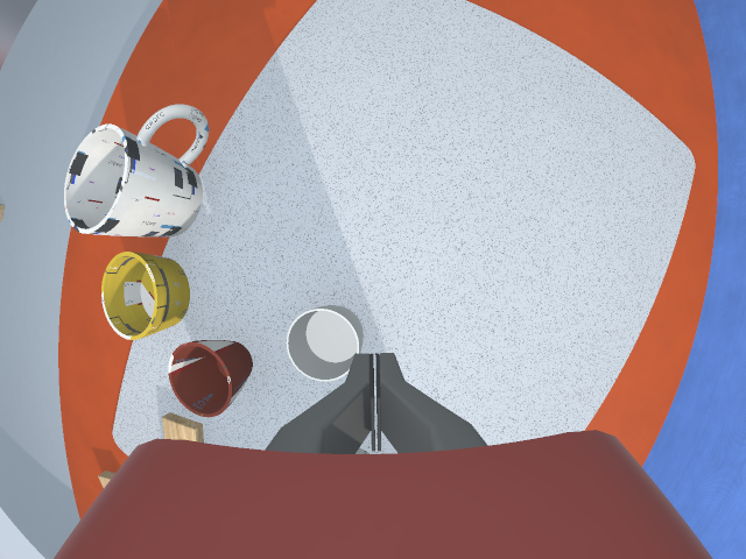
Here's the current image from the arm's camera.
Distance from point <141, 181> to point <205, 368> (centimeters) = 15.1
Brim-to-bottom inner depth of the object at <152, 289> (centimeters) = 4.5
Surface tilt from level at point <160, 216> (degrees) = 87
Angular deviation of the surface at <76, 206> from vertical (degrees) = 1
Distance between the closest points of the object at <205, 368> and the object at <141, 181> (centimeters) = 8.8
